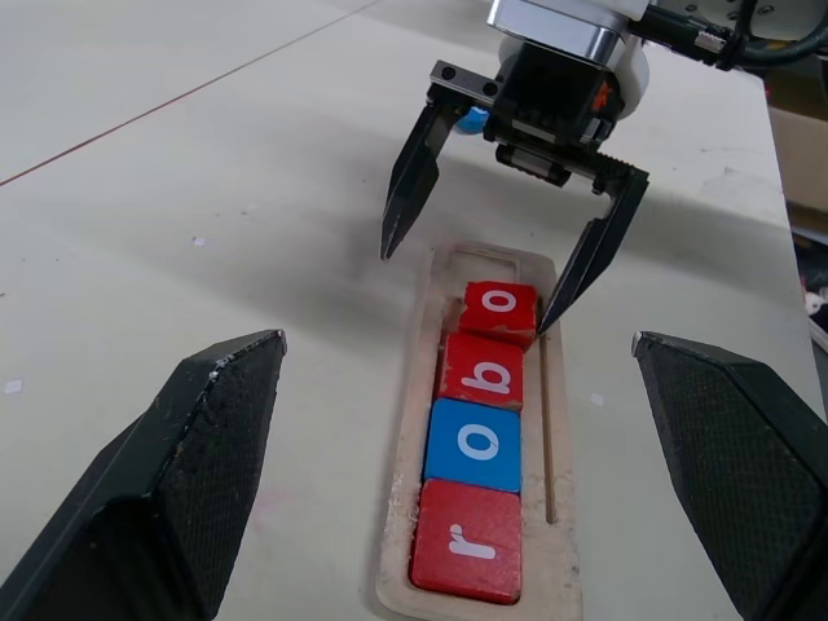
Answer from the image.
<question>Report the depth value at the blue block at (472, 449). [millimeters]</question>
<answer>171 mm</answer>
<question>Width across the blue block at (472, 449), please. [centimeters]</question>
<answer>3.1 cm</answer>
